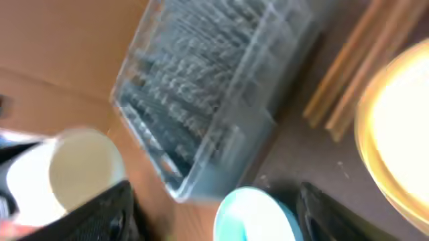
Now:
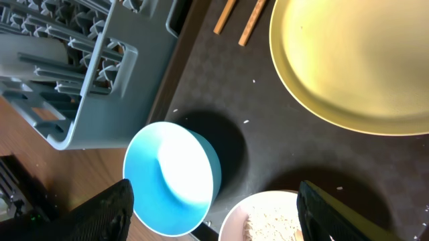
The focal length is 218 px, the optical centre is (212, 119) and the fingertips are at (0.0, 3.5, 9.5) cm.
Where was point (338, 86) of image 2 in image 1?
out of view
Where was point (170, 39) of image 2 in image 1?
[264, 119]
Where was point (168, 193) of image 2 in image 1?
out of view
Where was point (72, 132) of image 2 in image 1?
[184, 184]
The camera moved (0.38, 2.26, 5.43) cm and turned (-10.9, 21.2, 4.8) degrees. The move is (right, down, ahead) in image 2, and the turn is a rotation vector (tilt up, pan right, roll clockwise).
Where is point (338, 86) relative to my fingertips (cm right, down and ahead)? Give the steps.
Same point in image 1: out of view, so can't triangulate
Estimated depth ≈ 19.5 cm
Right of the camera = (x - centre x) * depth / focal length = (338 - 212) * 19.5 / 218 = 11.3 cm
Down from the camera = (y - centre y) * depth / focal length = (86 - 119) * 19.5 / 218 = -3.0 cm
From the fingertips = (right, down, depth) - fingertips = (11.3, -3.0, 19.5) - (0.0, 3.5, 9.5) = (11.3, -6.5, 10.0) cm
Would closing now pinch that exact spot? no
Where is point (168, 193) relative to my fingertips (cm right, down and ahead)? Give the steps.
Same point in image 1: out of view, so can't triangulate
Estimated depth ≈ 27.6 cm
Right of the camera = (x - centre x) * depth / focal length = (168 - 212) * 27.6 / 218 = -5.6 cm
Down from the camera = (y - centre y) * depth / focal length = (193 - 119) * 27.6 / 218 = 9.4 cm
From the fingertips = (right, down, depth) - fingertips = (-5.6, 9.4, 27.6) - (0.0, 3.5, 9.5) = (-5.6, 5.9, 18.1) cm
Would closing now pinch that exact spot? no
